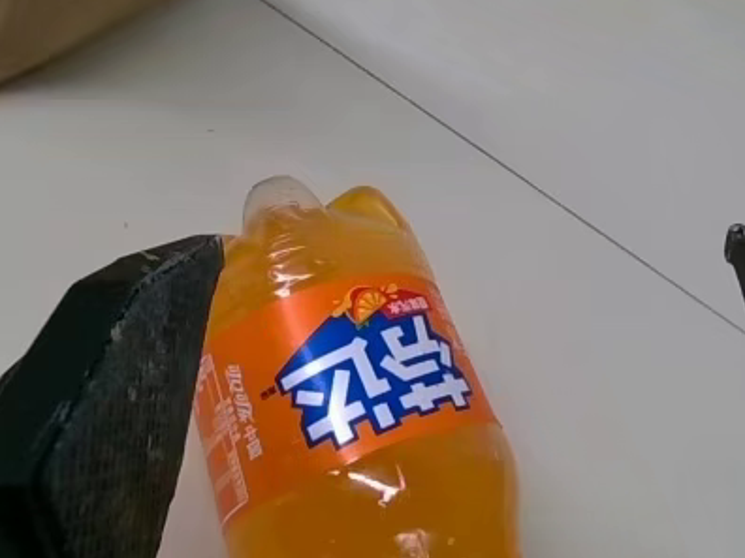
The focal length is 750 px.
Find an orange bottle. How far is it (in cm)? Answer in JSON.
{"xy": [362, 466], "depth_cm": 13.5}
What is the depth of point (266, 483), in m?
0.138
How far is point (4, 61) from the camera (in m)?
0.208
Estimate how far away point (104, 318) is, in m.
0.072
